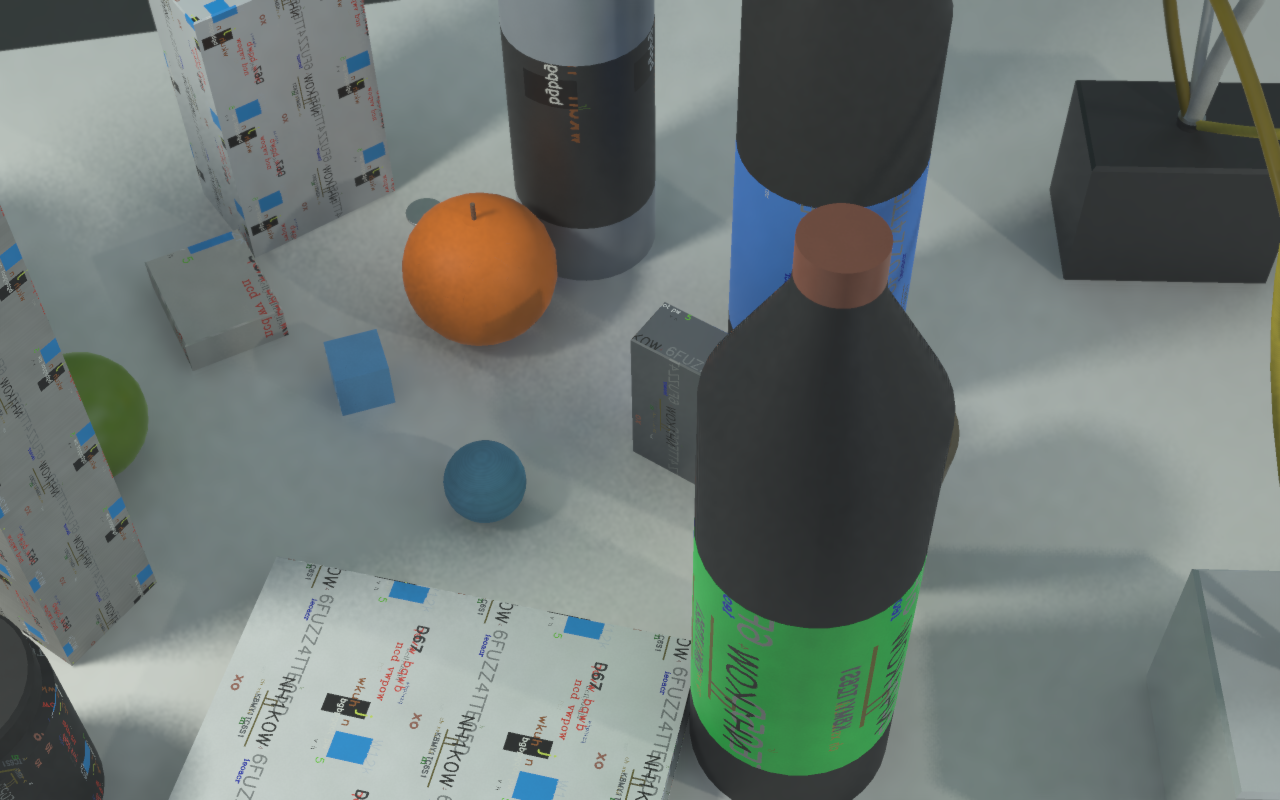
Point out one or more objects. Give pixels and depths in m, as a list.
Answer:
- block (359, 372): 0.873 m
- ball (484, 481): 0.819 m

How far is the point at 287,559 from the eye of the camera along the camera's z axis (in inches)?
31.72

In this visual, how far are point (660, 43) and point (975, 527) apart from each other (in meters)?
0.391

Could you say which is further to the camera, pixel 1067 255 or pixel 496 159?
pixel 496 159

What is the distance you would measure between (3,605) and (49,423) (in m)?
0.133

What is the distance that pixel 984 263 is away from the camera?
37.50 inches

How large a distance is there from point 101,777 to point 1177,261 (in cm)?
59.6

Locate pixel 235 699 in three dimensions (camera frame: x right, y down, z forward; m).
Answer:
(-0.176, 0.130, 0.760)

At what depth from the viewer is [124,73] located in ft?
3.475

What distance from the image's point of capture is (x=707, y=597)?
2.154 ft

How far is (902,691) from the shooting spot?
787 mm

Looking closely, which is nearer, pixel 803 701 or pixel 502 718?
pixel 803 701

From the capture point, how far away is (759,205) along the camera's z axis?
2.566 ft

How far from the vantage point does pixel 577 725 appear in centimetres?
75.0

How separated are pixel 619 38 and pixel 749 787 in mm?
351

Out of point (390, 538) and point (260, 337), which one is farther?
point (260, 337)

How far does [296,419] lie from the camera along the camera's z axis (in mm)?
889

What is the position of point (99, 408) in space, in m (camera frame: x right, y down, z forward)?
(-0.256, 0.004, 0.826)
